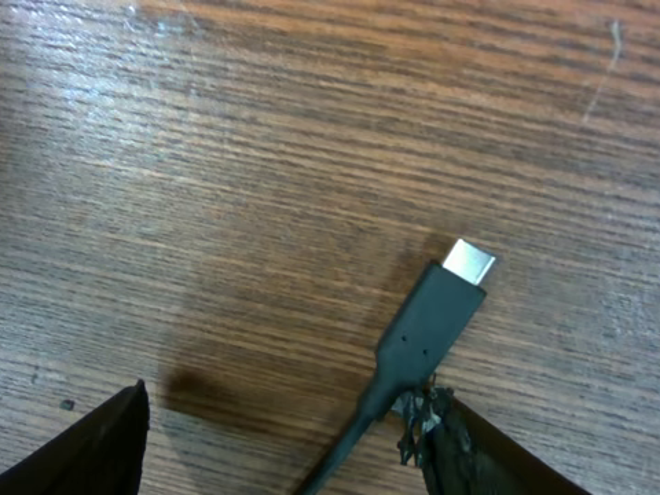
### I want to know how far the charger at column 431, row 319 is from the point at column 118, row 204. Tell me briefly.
My estimate is 7.0 centimeters.

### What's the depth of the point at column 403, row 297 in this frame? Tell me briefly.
9.5 centimeters from the camera.

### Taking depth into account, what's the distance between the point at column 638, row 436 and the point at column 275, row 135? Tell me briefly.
Around 9.9 centimeters, point to point.

